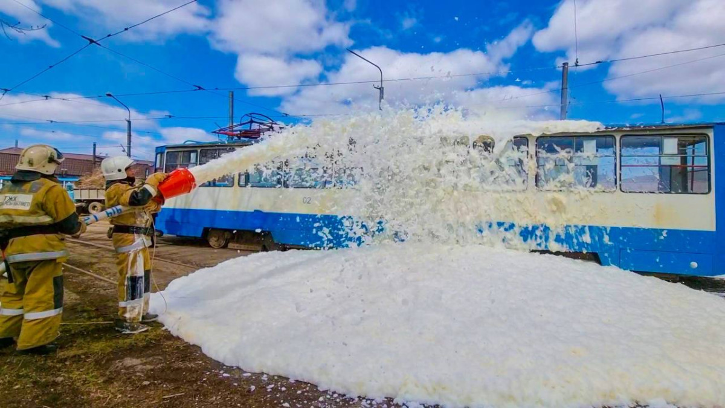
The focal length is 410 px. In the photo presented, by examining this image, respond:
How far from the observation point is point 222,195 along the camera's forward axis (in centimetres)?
1073

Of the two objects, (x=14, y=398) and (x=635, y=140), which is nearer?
(x=14, y=398)

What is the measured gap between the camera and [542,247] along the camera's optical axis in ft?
24.2

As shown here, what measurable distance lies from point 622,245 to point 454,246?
3208 mm

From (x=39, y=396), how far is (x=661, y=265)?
8567 millimetres

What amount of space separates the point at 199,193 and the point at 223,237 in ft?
4.44

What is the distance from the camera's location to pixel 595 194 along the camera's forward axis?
7309 millimetres

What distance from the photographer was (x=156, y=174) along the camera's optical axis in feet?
15.0

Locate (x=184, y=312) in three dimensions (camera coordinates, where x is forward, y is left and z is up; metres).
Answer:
(4.82, 2.11, -1.28)

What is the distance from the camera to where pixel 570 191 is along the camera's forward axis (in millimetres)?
7375

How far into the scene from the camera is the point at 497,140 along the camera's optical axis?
7.64 m

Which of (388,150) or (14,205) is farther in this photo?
(388,150)

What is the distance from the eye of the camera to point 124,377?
3.45 meters

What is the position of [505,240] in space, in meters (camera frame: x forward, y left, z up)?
(7.43, -2.62, -0.67)

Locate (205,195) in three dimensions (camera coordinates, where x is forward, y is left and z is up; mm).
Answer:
(10969, 4227, 228)

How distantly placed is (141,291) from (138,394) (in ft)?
5.26

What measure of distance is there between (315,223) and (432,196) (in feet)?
11.1

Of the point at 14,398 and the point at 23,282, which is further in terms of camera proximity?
the point at 23,282

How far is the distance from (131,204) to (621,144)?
25.7ft

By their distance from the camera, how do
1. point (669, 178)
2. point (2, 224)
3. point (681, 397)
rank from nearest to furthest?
1. point (681, 397)
2. point (2, 224)
3. point (669, 178)

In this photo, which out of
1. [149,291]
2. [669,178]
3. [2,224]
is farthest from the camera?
[669,178]

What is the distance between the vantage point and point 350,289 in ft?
16.4

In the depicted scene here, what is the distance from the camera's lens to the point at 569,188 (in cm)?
739
